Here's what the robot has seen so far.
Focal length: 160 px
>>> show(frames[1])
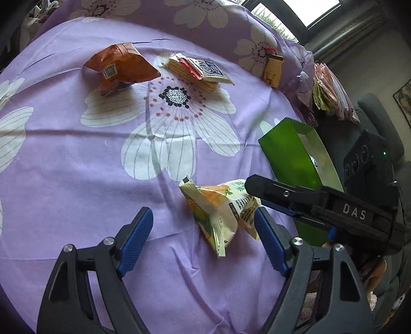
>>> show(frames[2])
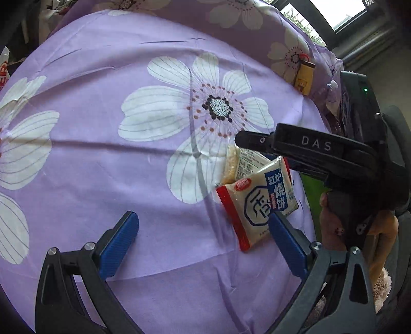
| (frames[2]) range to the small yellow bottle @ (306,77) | 0.437 metres |
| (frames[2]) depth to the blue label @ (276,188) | 0.154 metres |
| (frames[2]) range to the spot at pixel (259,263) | 0.142 metres |
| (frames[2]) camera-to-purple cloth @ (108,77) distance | 0.135 metres |
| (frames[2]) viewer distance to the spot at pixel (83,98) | 0.115 metres |
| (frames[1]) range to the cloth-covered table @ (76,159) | 0.106 metres |
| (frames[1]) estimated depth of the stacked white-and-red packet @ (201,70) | 0.222 metres |
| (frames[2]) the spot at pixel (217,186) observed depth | 0.157 metres |
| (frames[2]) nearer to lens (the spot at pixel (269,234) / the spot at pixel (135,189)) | The spot at pixel (135,189) |
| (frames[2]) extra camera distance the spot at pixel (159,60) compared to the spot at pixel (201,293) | 0.078 metres |
